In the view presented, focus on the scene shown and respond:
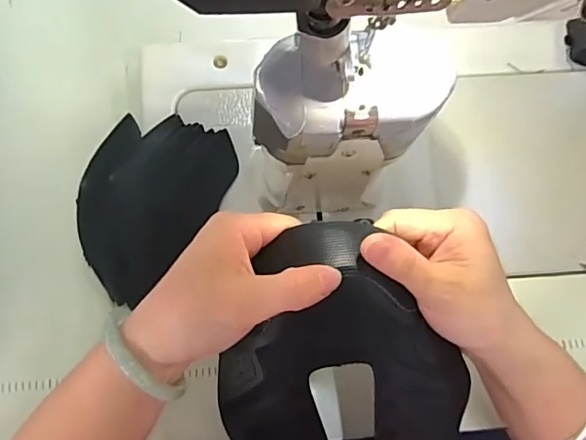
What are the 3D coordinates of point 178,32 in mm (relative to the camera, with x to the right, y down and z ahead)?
(-109, -174, 485)

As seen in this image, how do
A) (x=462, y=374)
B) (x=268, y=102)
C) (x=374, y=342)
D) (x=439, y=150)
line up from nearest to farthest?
(x=268, y=102) < (x=374, y=342) < (x=462, y=374) < (x=439, y=150)

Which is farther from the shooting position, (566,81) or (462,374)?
(566,81)

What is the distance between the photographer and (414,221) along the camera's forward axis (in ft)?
0.946

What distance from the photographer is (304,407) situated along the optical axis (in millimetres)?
292

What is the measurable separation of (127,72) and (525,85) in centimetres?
36.1

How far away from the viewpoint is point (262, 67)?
255 mm

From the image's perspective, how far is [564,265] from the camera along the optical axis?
1.419 feet

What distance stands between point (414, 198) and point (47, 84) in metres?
0.342

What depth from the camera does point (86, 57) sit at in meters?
0.475

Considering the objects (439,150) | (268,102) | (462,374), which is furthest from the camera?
(439,150)

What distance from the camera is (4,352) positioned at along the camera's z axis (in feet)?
1.236

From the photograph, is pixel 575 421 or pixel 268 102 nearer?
pixel 268 102

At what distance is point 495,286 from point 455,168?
0.170 m

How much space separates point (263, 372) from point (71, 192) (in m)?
0.242

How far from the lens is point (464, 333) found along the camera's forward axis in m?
0.278

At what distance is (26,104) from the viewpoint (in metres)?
0.453

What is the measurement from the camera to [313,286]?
25.2 centimetres

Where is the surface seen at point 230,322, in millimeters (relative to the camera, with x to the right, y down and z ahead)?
(-31, 51, 246)

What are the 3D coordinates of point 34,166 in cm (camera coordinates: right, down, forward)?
(-22.4, -4.5, 43.3)

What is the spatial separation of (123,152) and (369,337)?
0.260 metres

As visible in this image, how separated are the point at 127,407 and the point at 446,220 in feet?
0.646

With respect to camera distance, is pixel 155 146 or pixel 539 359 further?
pixel 155 146
